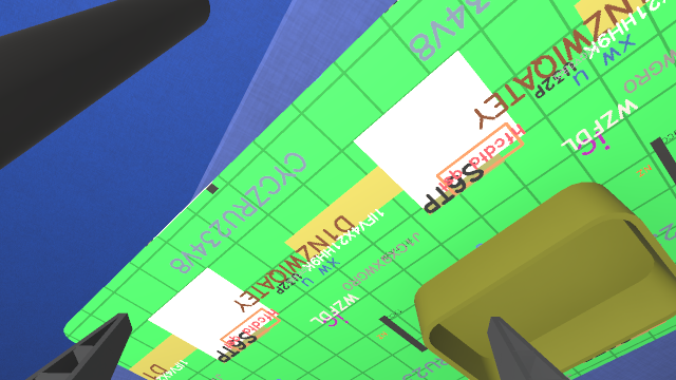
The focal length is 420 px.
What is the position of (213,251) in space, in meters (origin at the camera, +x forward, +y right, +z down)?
(0.269, -0.079, 0.039)

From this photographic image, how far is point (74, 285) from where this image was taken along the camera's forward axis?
1.236m

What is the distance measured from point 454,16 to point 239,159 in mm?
133

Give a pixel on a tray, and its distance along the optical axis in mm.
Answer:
(555, 291), 288 mm

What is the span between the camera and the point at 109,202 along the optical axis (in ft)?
3.572

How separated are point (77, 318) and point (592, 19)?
14.29 inches

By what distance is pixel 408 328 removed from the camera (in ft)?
1.014

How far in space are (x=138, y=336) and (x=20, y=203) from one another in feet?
3.379

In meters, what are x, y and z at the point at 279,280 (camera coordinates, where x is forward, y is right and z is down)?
(0.282, -0.039, 0.060)

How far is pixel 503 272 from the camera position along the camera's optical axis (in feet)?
0.796

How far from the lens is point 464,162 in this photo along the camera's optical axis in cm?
23.8

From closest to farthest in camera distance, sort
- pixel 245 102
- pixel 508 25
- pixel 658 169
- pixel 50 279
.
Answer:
pixel 508 25, pixel 245 102, pixel 658 169, pixel 50 279

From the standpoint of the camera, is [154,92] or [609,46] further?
[154,92]

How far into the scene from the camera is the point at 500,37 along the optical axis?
0.203 m

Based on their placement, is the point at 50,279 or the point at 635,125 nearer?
the point at 635,125

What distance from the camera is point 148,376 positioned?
1.093ft

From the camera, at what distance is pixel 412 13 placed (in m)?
0.197

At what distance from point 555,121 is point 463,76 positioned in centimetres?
5.9
